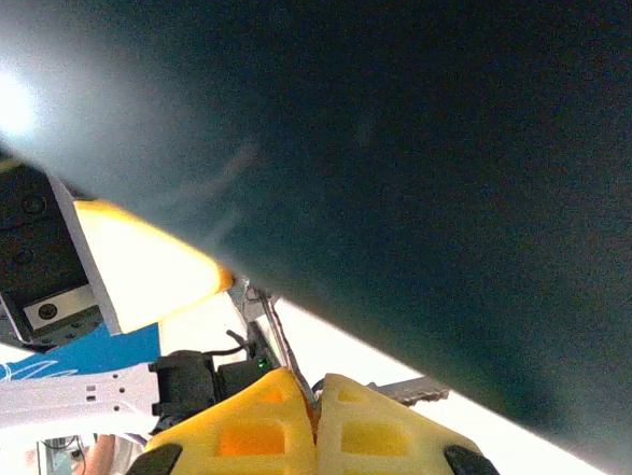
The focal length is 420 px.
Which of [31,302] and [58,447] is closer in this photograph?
[31,302]

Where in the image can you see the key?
[417,391]

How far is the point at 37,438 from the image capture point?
0.395 meters

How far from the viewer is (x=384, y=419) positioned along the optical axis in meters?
0.072

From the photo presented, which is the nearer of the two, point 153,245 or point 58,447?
point 153,245

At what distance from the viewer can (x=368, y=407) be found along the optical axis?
0.075 m

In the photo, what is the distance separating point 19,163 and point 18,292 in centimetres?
4.2

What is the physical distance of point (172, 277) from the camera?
94 mm

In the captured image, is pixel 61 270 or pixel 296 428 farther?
pixel 61 270

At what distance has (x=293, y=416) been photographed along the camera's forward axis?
7.2 cm

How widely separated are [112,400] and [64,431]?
4.9 cm

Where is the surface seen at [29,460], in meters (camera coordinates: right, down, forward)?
(-0.611, 0.475, 0.872)

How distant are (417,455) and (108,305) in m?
0.081

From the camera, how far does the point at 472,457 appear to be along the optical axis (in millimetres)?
60

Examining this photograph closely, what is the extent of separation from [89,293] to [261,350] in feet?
1.417

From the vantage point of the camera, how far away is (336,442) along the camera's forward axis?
64mm

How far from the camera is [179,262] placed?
92mm

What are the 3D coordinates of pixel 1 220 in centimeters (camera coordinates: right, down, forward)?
(-9.6, -0.5, 12.7)
